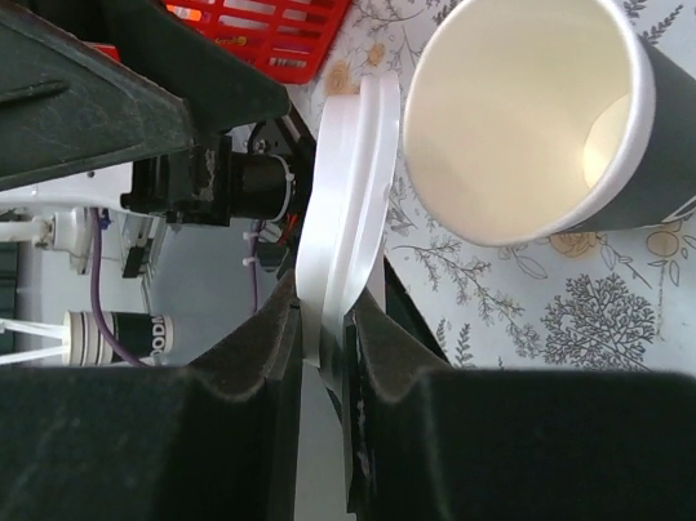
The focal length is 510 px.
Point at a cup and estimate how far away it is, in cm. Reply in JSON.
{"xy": [553, 124], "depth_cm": 20.3}
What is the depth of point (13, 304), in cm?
245.5
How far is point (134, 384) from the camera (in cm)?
3.3
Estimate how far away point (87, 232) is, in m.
1.36
